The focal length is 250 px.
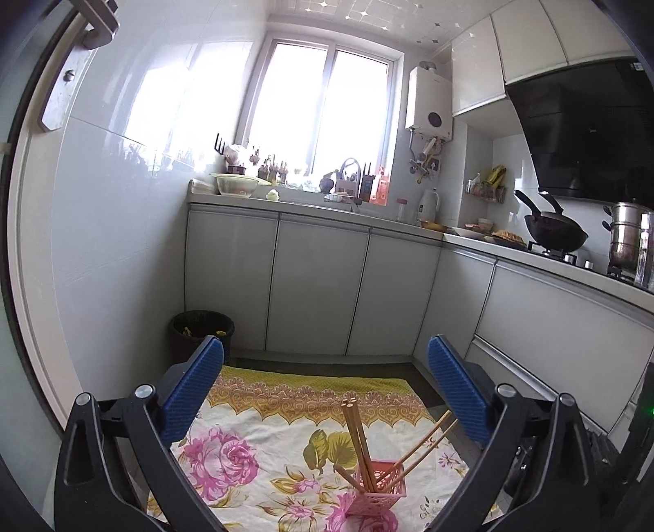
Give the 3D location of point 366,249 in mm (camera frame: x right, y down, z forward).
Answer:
(177, -83, 1135)

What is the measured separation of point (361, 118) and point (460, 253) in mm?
1246

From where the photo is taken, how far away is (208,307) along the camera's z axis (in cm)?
105.4

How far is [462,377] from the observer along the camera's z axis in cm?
8.0

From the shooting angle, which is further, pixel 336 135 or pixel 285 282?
pixel 336 135

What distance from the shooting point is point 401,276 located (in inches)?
47.37

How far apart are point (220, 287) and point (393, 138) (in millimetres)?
1487

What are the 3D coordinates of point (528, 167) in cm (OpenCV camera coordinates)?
(125.5, -62.1, 110.3)

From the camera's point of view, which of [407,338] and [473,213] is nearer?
[407,338]

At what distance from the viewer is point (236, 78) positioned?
111.8 centimetres

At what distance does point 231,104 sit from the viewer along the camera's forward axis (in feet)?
3.92

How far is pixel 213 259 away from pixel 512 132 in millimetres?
1917

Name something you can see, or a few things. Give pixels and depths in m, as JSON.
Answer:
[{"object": "cloth", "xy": [262, 442], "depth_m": 0.412}]

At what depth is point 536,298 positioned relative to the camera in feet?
2.05

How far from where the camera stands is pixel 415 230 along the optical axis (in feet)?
3.79

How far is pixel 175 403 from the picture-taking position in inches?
2.57

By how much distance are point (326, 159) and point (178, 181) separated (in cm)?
112.0
